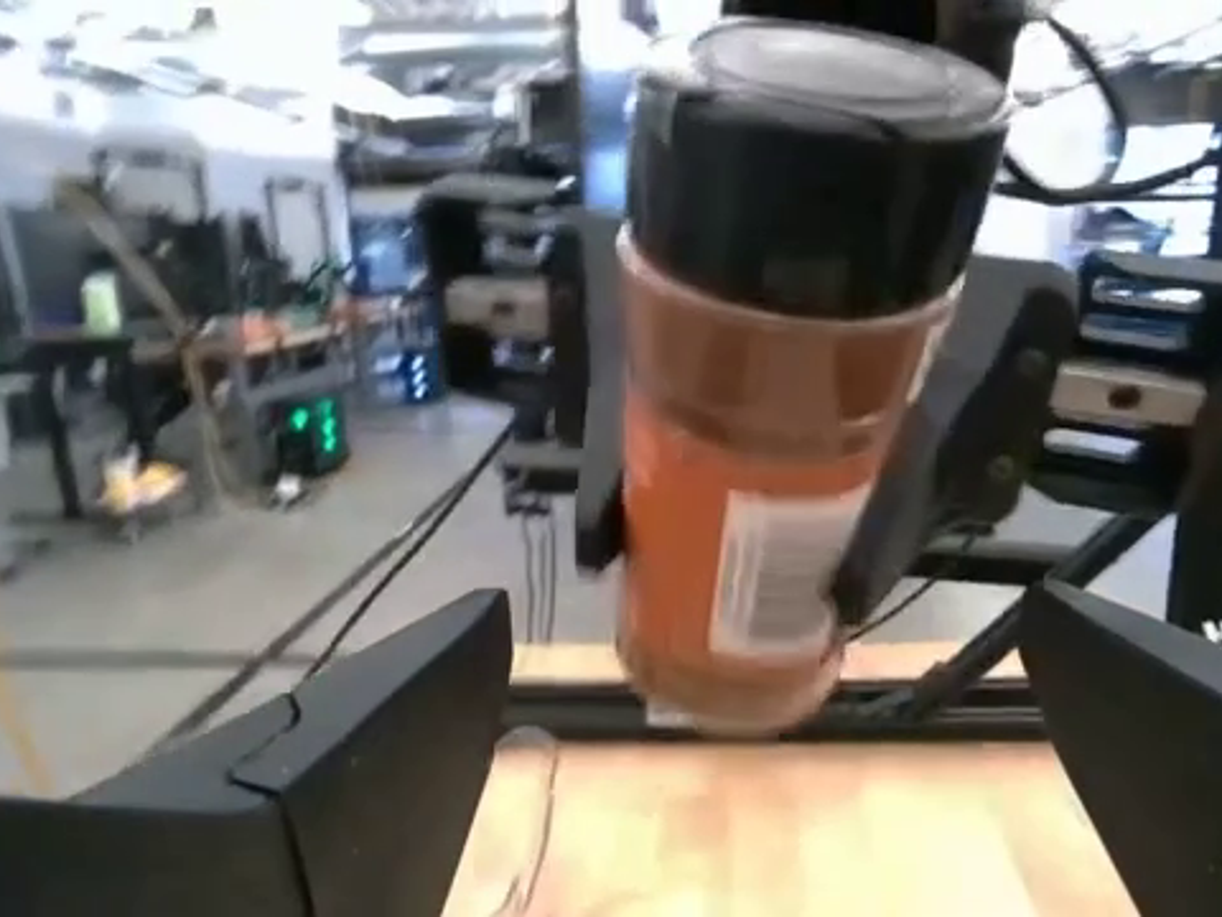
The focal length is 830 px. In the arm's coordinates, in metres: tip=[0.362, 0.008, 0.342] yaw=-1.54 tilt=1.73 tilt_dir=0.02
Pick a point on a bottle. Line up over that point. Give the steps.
Bottle: pixel (815, 128)
Going straight down, the gripper lands at: (760, 611)
Offset right in the image ≈ 0.004 m
Offset up in the image ≈ -0.019 m (measured in the arm's xy plane; from this camera angle, the point appears above the landing spot)
Image right, in the arm's axes = (cos(yaw), sin(yaw)) = (cos(-1.54), sin(-1.54)) = (0.031, -1.000)
Image up, in the arm's axes = (-sin(yaw), cos(yaw)) = (1.000, 0.031)
Move = offset right × image right + offset up × image up = 0.004 × (0.031, -1.000) + (-0.019) × (1.000, 0.031) = (-0.019, -0.005) m
New position = tip + move = (0.362, 0.008) + (-0.019, -0.005) = (0.343, 0.003) m
Distance to move = √((-0.019)² + (-0.005)²) = 0.01965 m
Lined up before the move (within 0.02 m)? 0.01965 < 0.02, so yes
